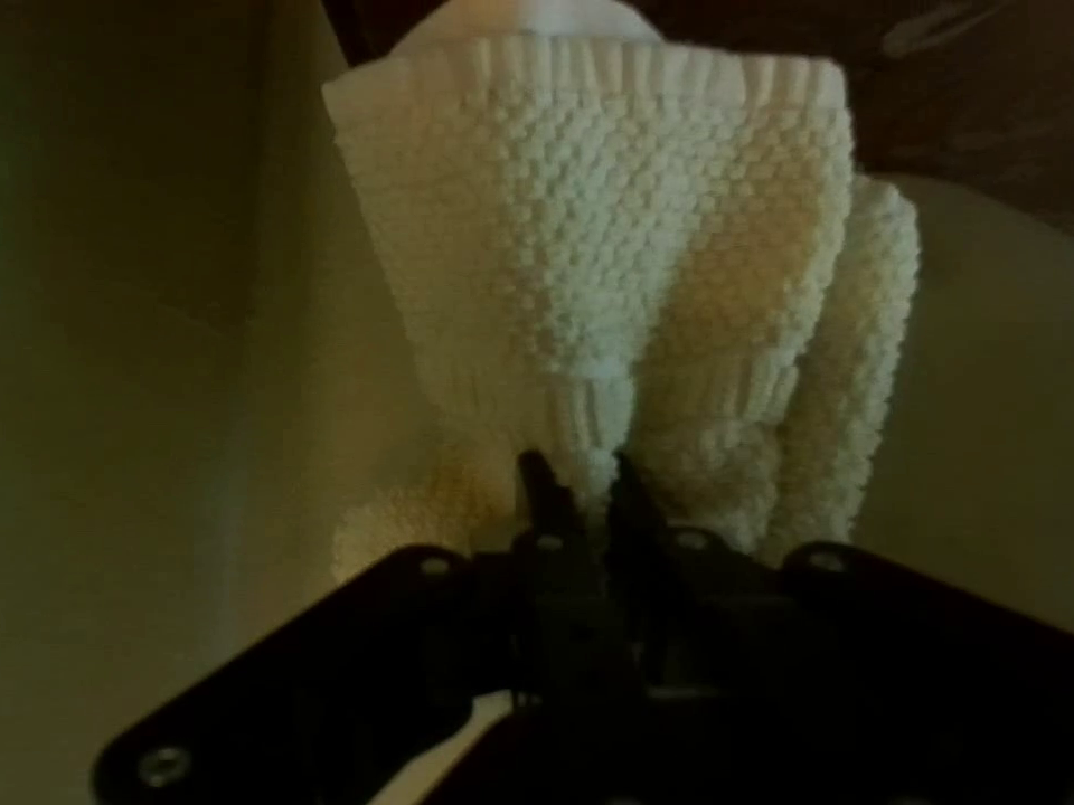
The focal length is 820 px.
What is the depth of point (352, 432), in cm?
49.7
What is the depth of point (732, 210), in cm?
15.2
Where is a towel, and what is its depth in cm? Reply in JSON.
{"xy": [647, 253], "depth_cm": 15.1}
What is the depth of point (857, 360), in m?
0.160
